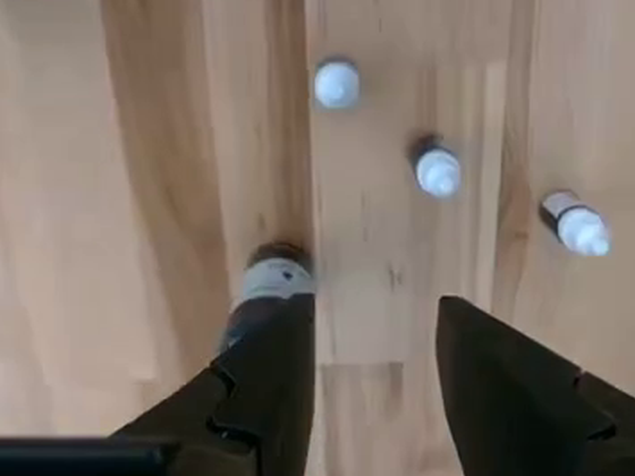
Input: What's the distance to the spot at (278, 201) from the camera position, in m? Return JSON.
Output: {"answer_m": 0.278}
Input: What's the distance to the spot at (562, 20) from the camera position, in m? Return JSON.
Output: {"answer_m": 0.244}
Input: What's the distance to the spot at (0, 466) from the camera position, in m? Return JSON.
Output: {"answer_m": 0.035}
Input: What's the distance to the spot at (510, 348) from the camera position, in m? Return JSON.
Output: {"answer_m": 0.081}
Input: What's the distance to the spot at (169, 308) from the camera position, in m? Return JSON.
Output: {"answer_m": 0.301}
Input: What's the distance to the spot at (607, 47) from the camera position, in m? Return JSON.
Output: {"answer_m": 0.248}
